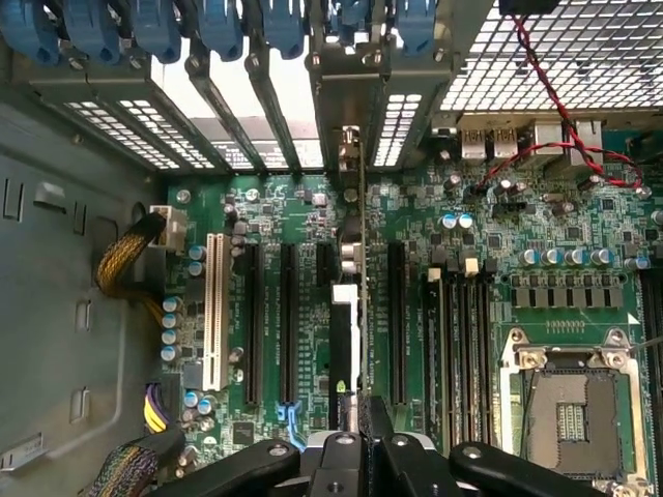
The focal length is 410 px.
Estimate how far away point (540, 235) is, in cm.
23.5
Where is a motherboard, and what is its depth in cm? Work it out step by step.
Position in the image: (508, 300)
Endpoints: (167, 299), (648, 332)
Size in the image = √((648 - 167)² + (332 - 299)²) = 482 px
True size ≈ 27.2 cm
Distance from the camera = focal length × true size / size in the image = 410 × 27.2 / 482 = 23.1 cm
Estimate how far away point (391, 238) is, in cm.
23.8
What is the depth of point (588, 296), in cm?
22.5
